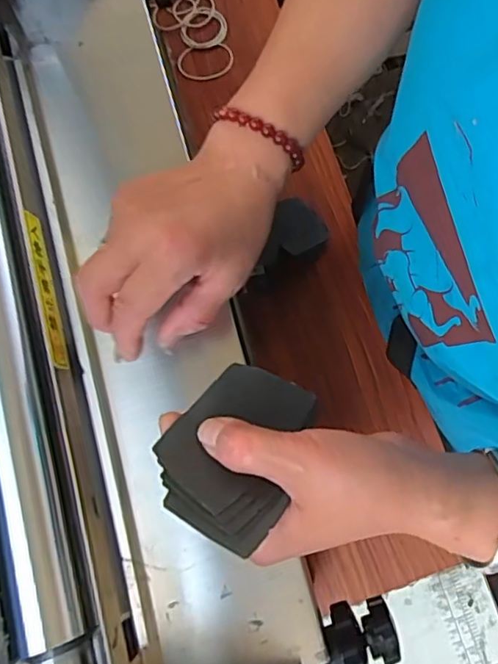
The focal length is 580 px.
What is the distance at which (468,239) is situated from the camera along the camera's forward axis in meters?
0.224

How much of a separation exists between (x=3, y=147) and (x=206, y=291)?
0.199 metres

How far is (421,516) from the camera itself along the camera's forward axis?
0.893 ft

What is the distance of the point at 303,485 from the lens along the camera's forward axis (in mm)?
271

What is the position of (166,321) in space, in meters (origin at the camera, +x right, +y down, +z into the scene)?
(-0.041, -0.010, 0.351)

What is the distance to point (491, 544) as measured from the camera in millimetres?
273

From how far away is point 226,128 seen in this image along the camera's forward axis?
345 mm

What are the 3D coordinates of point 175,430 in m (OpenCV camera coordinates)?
(-0.030, 0.046, 0.308)

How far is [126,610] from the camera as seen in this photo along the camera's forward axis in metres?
0.383

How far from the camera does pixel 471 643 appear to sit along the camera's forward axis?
20.40 inches

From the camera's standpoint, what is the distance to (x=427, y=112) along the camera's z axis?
9.28 inches

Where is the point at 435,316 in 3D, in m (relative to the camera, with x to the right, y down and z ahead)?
(0.102, -0.010, 0.294)

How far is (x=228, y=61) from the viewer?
2.054 feet
